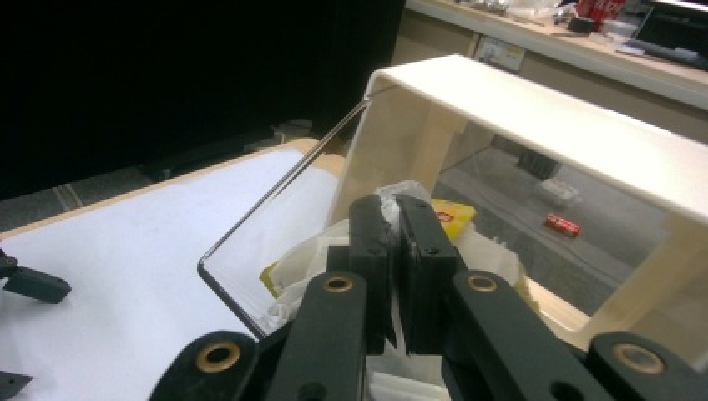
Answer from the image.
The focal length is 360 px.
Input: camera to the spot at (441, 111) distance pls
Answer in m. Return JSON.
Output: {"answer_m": 0.186}
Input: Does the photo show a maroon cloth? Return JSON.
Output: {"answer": false}
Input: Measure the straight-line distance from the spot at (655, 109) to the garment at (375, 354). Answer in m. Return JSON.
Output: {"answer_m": null}
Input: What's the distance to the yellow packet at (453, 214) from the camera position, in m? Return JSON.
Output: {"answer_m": 0.177}
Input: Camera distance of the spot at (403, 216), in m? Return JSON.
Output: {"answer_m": 0.096}
